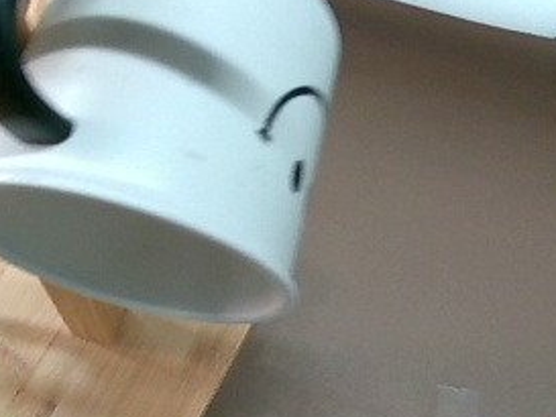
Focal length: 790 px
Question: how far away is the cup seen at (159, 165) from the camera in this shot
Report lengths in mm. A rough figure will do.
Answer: The distance from the camera to the cup seen at (159, 165) comes out to 178 mm.

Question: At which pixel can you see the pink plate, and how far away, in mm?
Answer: This photo doesn't show any pink plate.

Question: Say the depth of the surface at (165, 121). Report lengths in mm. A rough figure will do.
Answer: From the viewpoint of this photo, the surface at (165, 121) is 183 mm away.

